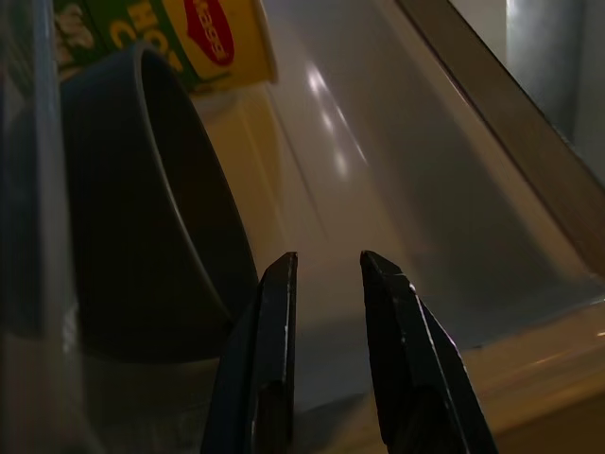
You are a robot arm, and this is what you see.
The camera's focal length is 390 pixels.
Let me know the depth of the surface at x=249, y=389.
2.5 inches

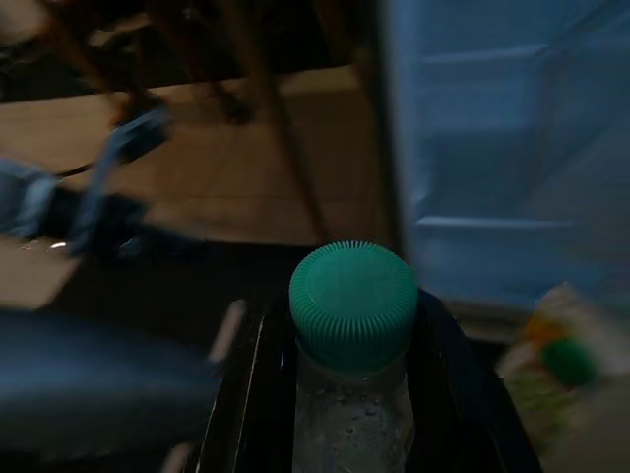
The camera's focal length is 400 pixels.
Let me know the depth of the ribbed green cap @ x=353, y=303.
3.1 inches

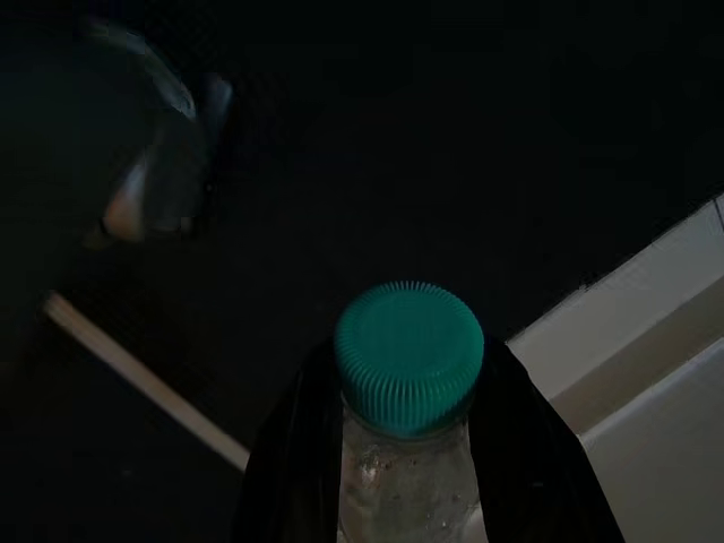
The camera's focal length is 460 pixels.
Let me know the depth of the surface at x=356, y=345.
3.1 inches

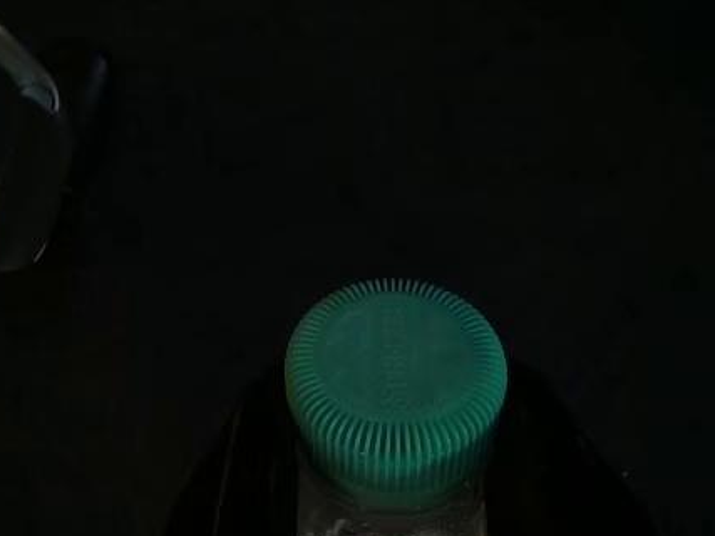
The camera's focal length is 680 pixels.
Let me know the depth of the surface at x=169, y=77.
20.5 inches

